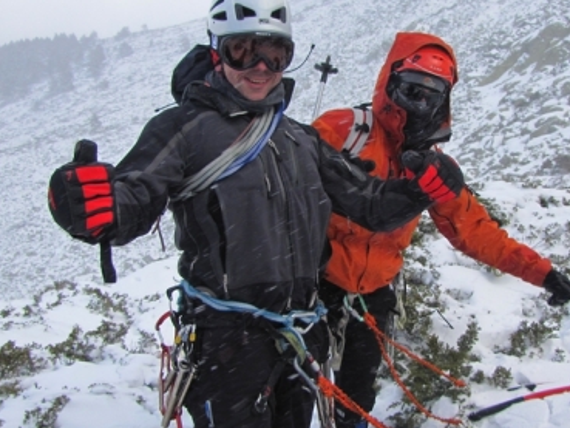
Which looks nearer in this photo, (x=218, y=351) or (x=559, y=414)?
(x=218, y=351)

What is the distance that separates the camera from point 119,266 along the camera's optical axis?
2411cm

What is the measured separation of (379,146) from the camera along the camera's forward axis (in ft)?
10.8

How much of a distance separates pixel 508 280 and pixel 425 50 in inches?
153

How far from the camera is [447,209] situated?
339 cm

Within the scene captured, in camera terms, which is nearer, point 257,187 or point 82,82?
point 257,187

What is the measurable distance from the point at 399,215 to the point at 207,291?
1004mm

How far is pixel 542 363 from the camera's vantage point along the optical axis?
429cm

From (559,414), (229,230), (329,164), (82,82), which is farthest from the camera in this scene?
(82,82)

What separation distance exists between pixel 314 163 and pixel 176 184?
2.23ft

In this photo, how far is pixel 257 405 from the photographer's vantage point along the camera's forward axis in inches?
98.0

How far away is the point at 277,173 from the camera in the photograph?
2495mm

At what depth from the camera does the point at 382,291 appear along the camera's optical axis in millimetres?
3629

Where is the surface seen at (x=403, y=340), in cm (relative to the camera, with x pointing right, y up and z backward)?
(111, -118, -520)

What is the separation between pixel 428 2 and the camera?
1760 inches

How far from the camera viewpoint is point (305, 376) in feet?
8.68

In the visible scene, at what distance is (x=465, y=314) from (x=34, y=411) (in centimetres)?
381

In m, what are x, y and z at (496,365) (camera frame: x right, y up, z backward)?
(1.71, -1.23, -4.44)

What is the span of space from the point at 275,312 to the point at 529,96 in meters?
24.2

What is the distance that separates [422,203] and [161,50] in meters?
69.3

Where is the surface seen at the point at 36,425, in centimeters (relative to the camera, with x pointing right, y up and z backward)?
(-186, -161, -460)

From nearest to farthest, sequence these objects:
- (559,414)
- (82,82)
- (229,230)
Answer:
(229,230) → (559,414) → (82,82)

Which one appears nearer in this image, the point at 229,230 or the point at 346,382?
the point at 229,230
